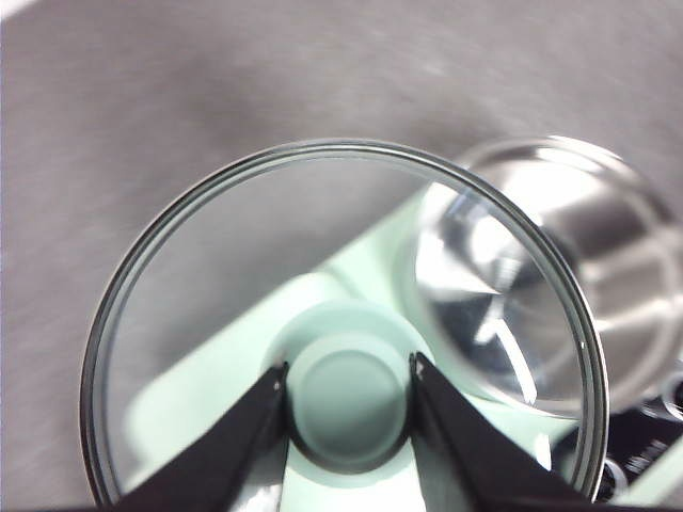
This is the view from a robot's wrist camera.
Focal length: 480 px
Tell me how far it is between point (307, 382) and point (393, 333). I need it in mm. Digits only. 24
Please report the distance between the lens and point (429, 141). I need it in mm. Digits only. 434
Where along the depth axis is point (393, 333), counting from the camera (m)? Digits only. 0.116
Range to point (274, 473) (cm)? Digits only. 10.3
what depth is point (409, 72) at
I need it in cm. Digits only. 44.8
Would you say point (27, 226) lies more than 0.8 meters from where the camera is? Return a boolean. False
